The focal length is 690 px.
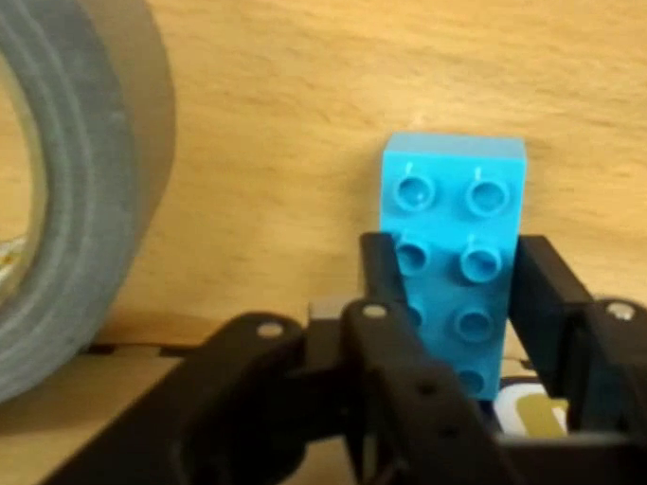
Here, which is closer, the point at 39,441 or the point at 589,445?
the point at 589,445

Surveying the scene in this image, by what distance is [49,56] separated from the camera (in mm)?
126

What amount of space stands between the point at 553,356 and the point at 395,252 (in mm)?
40

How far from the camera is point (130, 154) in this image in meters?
0.136

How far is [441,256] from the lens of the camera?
0.164 m

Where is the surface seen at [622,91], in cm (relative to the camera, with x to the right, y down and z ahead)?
(7.7, -3.9, 17.8)

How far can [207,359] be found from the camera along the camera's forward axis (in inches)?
4.30

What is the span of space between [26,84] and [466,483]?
0.103 metres

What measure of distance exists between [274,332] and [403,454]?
38mm

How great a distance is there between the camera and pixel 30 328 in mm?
151

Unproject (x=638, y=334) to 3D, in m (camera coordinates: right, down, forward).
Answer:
(0.054, 0.016, 0.118)

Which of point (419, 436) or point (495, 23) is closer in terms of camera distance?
point (419, 436)

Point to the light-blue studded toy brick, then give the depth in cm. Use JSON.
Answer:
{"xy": [451, 225], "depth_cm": 16.2}

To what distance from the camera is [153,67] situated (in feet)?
0.518

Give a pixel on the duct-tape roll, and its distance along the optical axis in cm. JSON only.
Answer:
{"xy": [99, 101], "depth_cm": 13.1}

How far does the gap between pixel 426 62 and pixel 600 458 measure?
11.1 cm

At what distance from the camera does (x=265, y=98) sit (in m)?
0.176

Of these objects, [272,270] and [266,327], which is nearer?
[266,327]

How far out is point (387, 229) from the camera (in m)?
0.165
